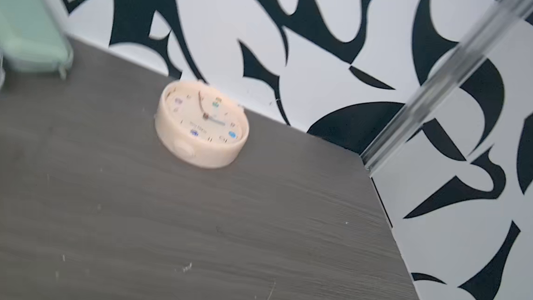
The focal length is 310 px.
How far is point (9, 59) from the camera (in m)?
0.35
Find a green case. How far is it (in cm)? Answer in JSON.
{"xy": [29, 44], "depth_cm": 34.2}
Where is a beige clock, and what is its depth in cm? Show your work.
Position in the image: (200, 119)
Edges: (159, 104), (242, 146)
Apparent size = sqrt((242 - 159)**2 + (146 - 104)**2) = 93 px
Real size ~ 11.1 cm
Distance = focal length * real size / apparent size = 310 * 11.1 / 93 = 37.0 cm
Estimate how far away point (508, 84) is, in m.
0.47
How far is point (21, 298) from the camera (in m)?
0.23
